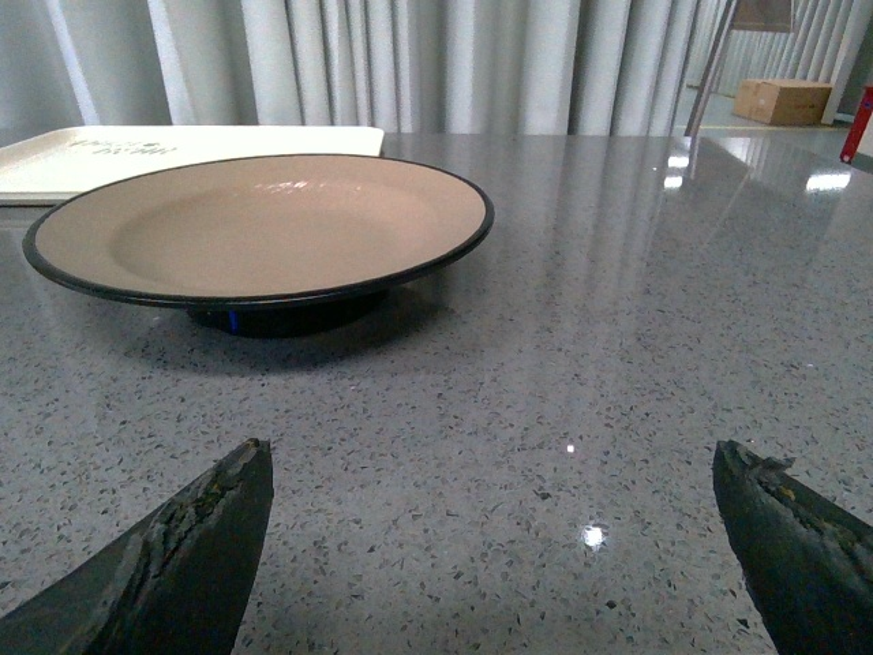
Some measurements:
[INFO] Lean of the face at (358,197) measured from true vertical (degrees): 61
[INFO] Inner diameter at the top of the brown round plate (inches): 8.0
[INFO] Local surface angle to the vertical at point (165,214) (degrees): 52
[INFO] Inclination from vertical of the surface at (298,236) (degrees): 80
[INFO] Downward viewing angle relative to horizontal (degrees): 30
